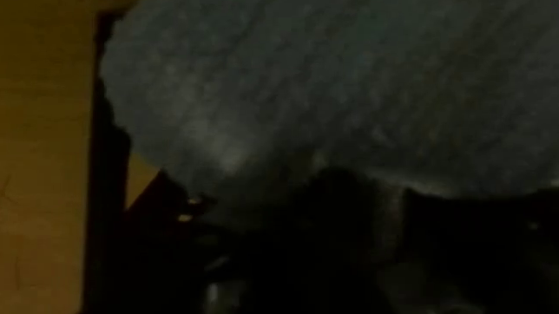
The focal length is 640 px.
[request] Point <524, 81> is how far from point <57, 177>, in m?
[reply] Around 0.221 metres.
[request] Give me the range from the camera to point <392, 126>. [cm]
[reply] Around 11.7 centimetres.
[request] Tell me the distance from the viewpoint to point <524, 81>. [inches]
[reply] Around 4.3 inches.
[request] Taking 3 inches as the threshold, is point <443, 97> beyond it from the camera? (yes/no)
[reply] Yes.
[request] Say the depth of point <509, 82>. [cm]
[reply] Around 11.1 centimetres.
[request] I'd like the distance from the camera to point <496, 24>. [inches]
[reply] Around 4.3 inches.
